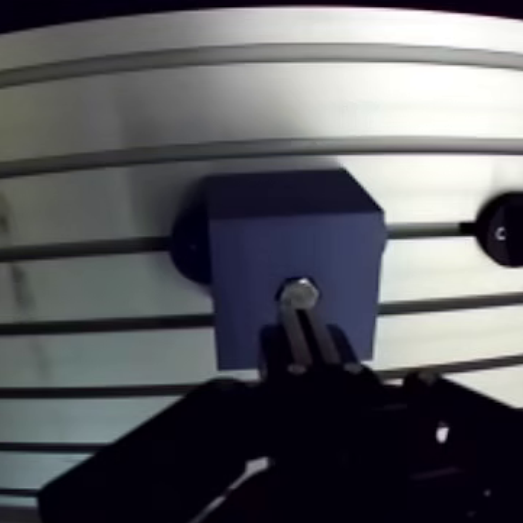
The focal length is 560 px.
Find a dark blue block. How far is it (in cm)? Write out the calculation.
Position in the image: (294, 220)
Opposite edges: (212, 273), (380, 263)
Span in pixels = sqrt((380 - 212)**2 + (273 - 263)**2) = 168 px
Physical span ~ 7.3 cm
Distance from the camera = focal length * physical span / span in pixels = 560 * 7.3 / 168 = 24.3 cm
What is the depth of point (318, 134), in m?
0.278
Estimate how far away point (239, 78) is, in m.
0.267
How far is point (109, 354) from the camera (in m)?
0.339
